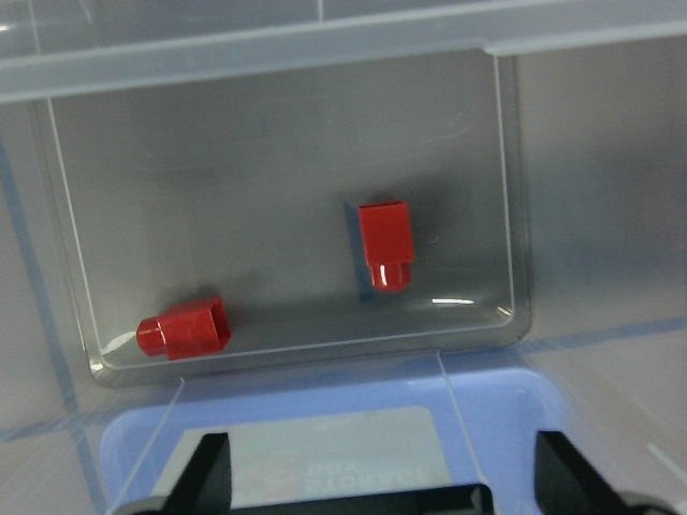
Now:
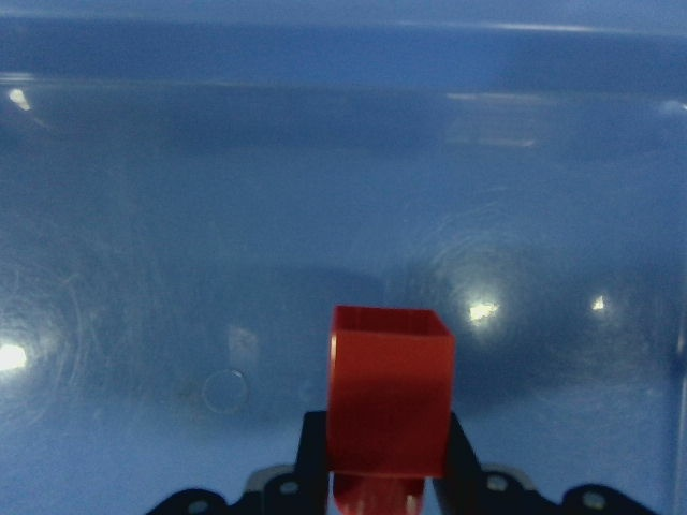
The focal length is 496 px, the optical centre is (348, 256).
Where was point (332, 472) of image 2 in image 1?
moved
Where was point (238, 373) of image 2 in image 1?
out of view
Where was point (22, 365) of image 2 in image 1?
out of view
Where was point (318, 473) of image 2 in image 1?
on the gripper
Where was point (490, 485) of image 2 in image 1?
on the gripper
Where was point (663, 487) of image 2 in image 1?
out of view
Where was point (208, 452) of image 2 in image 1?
out of view
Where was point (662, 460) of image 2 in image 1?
out of view
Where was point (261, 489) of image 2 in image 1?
on the gripper
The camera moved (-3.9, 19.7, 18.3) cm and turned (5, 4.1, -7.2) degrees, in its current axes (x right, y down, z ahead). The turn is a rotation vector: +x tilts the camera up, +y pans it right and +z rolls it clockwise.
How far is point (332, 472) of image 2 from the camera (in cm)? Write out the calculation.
Same point in image 1: it moved, so can't triangulate
Estimated depth ≈ 13.1 cm
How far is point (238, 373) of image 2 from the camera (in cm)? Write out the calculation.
Same point in image 1: out of view, so can't triangulate
Estimated depth ≈ 17.7 cm
